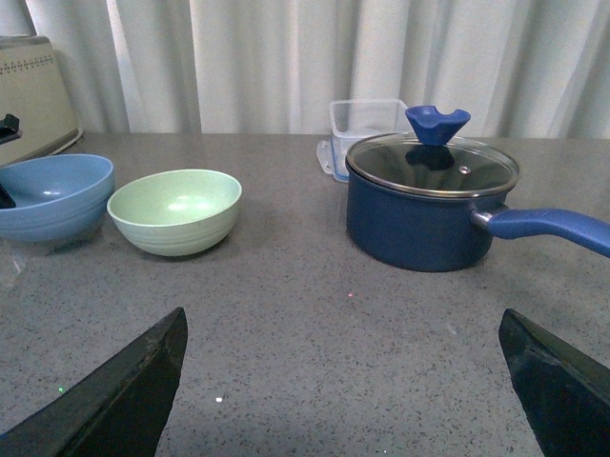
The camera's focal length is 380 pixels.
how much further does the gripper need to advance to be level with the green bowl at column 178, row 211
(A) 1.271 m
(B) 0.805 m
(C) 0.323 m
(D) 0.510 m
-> C
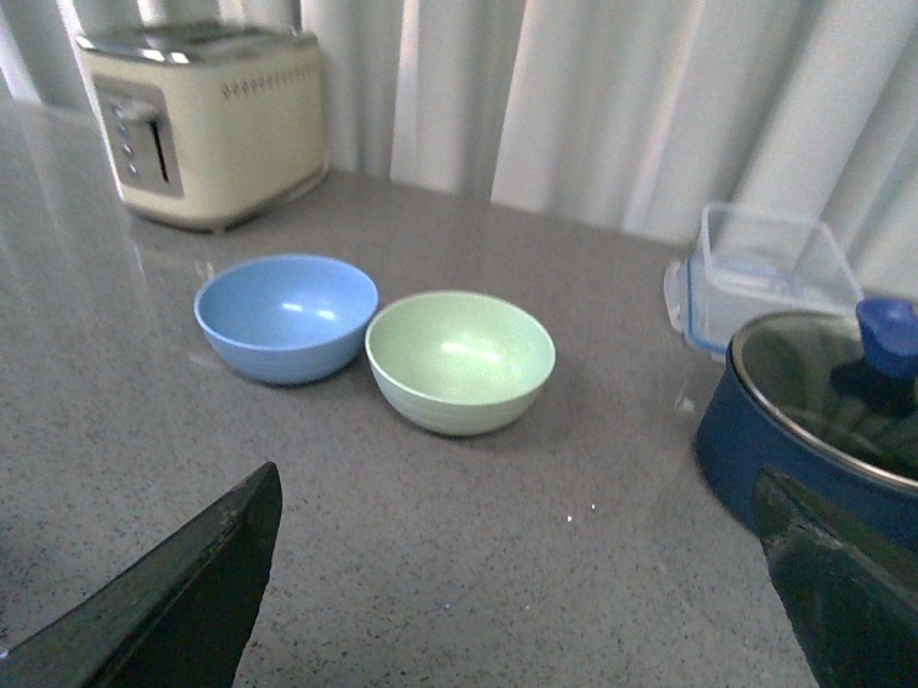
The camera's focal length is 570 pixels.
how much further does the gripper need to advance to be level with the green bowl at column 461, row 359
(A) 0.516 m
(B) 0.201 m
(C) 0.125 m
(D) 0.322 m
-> D
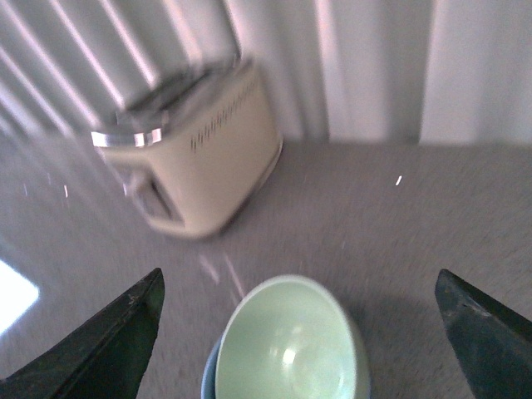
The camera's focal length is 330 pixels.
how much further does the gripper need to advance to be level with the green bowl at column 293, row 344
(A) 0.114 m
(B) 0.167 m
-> A
